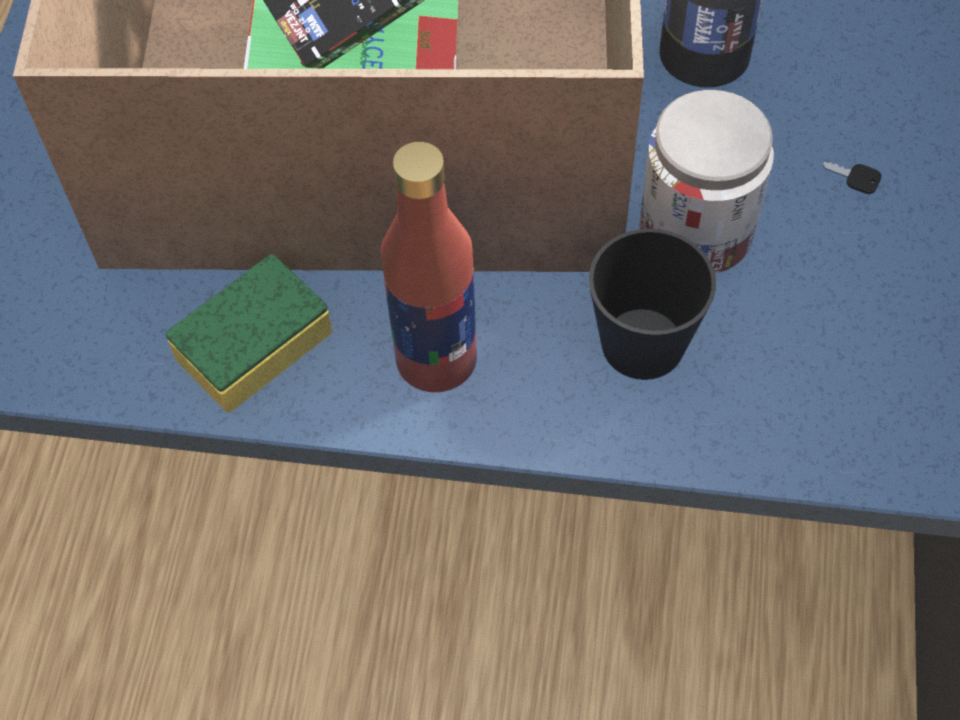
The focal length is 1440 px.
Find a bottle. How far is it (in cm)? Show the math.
Pixel: (428, 277)
Edge pixels: (383, 269), (472, 265)
Size in pixels = √((472 − 383)² + (269 − 265)²) = 89 px
Physical size ≈ 5.8 cm
Distance = focal length × physical size ÷ size in pixels = 1440 × 5.8 ÷ 89 = 93.8 cm
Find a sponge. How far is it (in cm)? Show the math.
Pixel: (249, 332)
Edge pixels: (192, 376), (307, 286)
Size in pixels = √((307 − 192)² + (376 − 286)²) = 146 px
Physical size ≈ 10.5 cm
Distance = focal length × physical size ÷ size in pixels = 1440 × 10.5 ÷ 146 = 103.6 cm
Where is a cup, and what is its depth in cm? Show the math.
Pixel: (649, 298)
Edge pixels: (608, 362), (678, 234)
Size in pixels = √((678 − 608)² + (362 − 234)²) = 146 px
Physical size ≈ 10.5 cm
Distance = focal length × physical size ÷ size in pixels = 1440 × 10.5 ÷ 146 = 103.6 cm
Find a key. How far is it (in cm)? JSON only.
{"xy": [858, 176], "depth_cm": 113.4}
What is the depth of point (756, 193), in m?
1.018
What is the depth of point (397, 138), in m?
0.965
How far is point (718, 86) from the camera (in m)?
1.187
